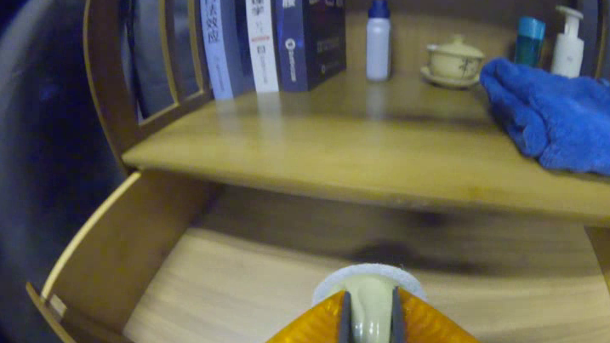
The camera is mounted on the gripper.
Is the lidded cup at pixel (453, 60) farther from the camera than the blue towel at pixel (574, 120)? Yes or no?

yes

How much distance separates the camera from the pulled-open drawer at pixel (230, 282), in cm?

25.0

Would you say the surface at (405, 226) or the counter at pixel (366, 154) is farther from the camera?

surface at (405, 226)

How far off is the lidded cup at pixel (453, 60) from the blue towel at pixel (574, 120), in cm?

20.2

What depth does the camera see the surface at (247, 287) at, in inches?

9.5

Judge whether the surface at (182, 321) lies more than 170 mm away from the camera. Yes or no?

yes

